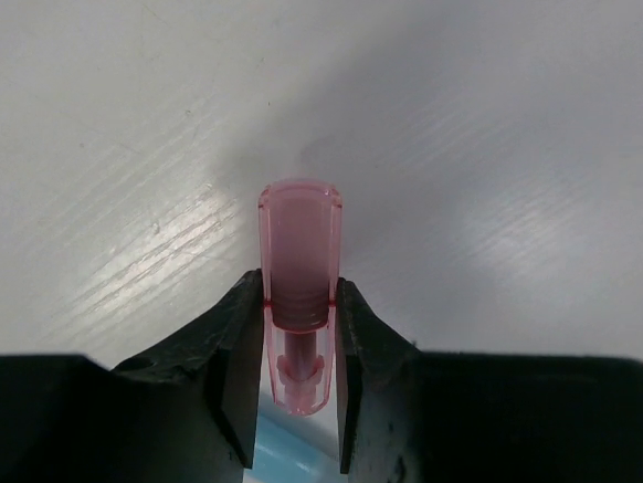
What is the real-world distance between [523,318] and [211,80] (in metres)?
0.156

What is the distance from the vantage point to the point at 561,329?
0.185m

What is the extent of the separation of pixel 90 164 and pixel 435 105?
12.9 cm

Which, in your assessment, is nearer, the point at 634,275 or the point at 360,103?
the point at 360,103

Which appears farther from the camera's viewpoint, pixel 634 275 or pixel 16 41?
pixel 634 275

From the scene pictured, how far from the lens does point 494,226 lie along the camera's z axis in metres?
0.172

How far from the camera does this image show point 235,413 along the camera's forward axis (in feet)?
0.300

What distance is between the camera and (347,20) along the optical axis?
15.1cm

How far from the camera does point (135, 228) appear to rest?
16.4cm

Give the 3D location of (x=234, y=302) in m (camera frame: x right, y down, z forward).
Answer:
(-0.023, 0.016, 0.114)

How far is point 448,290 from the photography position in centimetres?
17.7

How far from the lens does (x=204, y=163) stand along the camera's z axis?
0.523 ft

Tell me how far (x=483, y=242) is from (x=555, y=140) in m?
0.047

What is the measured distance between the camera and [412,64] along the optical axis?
6.12 inches

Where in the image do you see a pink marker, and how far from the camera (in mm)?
(298, 251), 133 mm

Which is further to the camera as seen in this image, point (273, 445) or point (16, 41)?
point (273, 445)

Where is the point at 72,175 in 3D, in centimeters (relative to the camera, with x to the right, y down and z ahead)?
(-9.2, -2.4, 15.8)

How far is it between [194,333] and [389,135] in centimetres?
10.4
